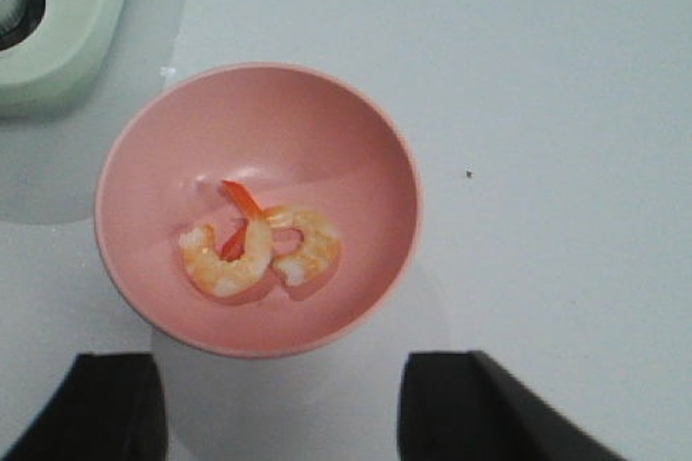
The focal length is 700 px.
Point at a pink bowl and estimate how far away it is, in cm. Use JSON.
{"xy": [280, 129], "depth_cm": 33.3}
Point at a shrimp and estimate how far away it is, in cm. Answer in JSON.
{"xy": [316, 254], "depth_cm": 32.2}
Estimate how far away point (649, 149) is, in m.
0.36
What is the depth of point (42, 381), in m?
0.32
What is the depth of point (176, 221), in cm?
32.5
